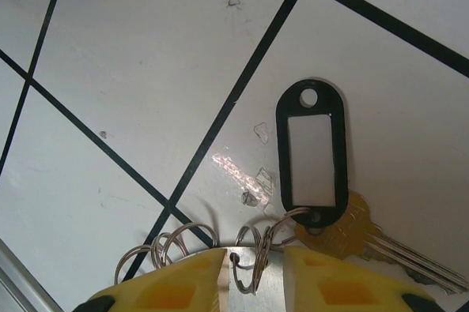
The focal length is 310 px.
* **in-hand camera vertical offset from the tool axis to the black key tag @ x=312, y=153:** up 2.4 centimeters
* **the black key tag @ x=312, y=153 horizontal offset from tool tip:** right 1.9 centimeters
* **the black key tag @ x=312, y=153 depth:** 10.4 centimeters
* **end effector tip to the brass key @ x=376, y=248 distance:** 4.0 centimeters
